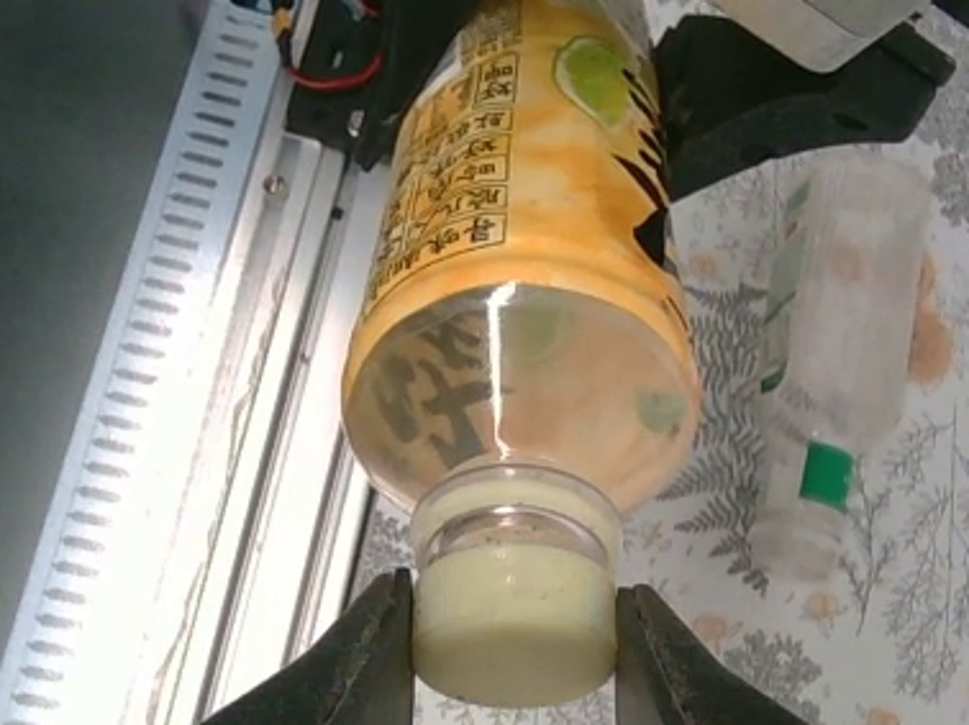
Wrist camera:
Quick check: width of the white cap seen at (516,541), in cm?
=> approximately 2.8 centimeters
